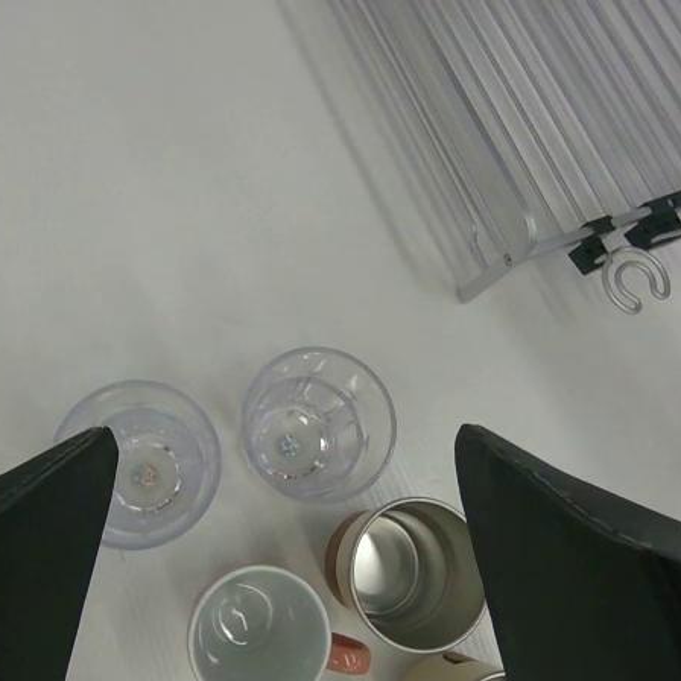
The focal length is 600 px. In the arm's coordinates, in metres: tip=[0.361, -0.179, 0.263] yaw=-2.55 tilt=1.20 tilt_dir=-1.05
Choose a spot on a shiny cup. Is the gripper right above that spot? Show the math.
Shiny cup: at (263, 646)
Where the gripper would land: (227, 515)
Offset right in the picture: about 0.020 m
Offset up in the picture: about -0.074 m
Picture right, in the arm's axes = (cos(yaw), sin(yaw)) = (cos(-2.55), sin(-2.55)) = (-0.830, -0.558)
Picture up, in the arm's axes = (-sin(yaw), cos(yaw)) = (0.558, -0.830)
Move = offset right * picture right + offset up * picture up = 0.020 * (-0.830, -0.558) + (-0.074) * (0.558, -0.830) = (-0.058, 0.050) m
Target = tip + move = (0.361, -0.179) + (-0.058, 0.050) = (0.303, -0.129) m
Distance to move = sqrt((-0.058)^2 + 0.050^2) = 0.077 m
Lined up (within 0.02 m)? 0.077 >= 0.02, so no
